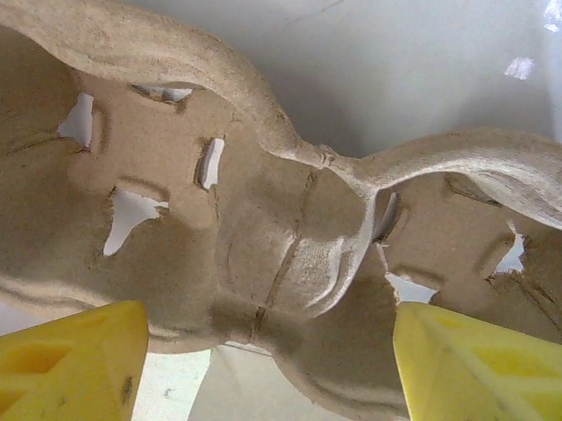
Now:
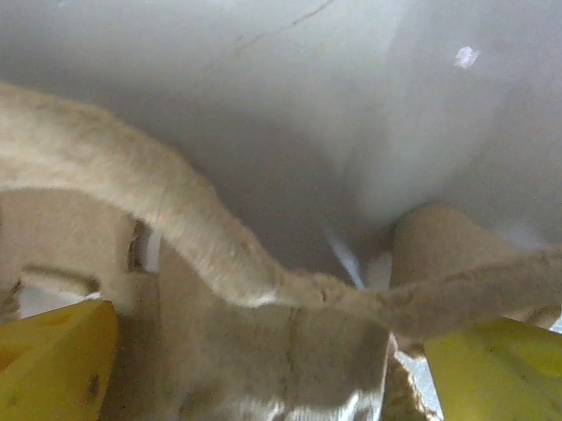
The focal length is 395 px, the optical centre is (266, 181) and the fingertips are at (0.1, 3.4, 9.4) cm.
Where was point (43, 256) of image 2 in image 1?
[134, 170]
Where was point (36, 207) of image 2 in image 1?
[135, 130]
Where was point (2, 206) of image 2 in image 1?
[112, 128]
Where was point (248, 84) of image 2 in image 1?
[290, 50]
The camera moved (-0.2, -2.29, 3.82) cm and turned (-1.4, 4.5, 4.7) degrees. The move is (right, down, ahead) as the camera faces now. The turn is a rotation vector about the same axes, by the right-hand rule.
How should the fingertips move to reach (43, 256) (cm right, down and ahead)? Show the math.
Same point in image 1: (134, 170)
Lens distortion: small
With the camera's turn undone = (134, 170) rotated by (1.4, -4.5, -4.7) degrees = (98, 172)
Shift in y = 172 - 256 = -84 px
Pixels from centre = 172 - 181 = -9 px
Depth = (focal length * move down - pixels from centre * move ahead) / shift = (395 * (-2.29) - (-9) * 3.82) / (-84) = (-904.55 - (-34.38)) / (-84) = -870.17 / (-84) = 10.4 cm
Right of the camera = (x - centre x) * depth / focal length = (43 - 266) * 10.4 / 395 = -5.9 cm
Down from the camera = (y - centre y) * depth / focal length = (256 - 181) * 10.4 / 395 = 2.0 cm
From the fingertips = (right, down, depth) - fingertips = (-5.9, 2.0, 10.4) - (0.1, 3.4, 9.4) = (-6.0, -1.4, 1.0) cm
Between the fingers? no
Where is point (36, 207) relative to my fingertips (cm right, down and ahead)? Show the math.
Same point in image 1: (135, 130)
Lens distortion: small
With the camera's turn undone = (135, 130) rotated by (1.4, -4.5, -4.7) degrees = (95, 131)
Shift in y = 131 - 207 = -76 px
Pixels from centre = 131 - 181 = -50 px
Depth = (focal length * move down - pixels from centre * move ahead) / shift = (395 * (-2.29) - (-50) * 3.82) / (-76) = (-904.55 - (-191)) / (-76) = -713.55 / (-76) = 9.4 cm
Right of the camera = (x - centre x) * depth / focal length = (36 - 266) * 9.4 / 395 = -5.5 cm
Down from the camera = (y - centre y) * depth / focal length = (207 - 181) * 9.4 / 395 = 0.6 cm
From the fingertips = (right, down, depth) - fingertips = (-5.5, 0.6, 9.4) - (0.1, 3.4, 9.4) = (-5.6, -2.8, 0.0) cm
Between the fingers? no
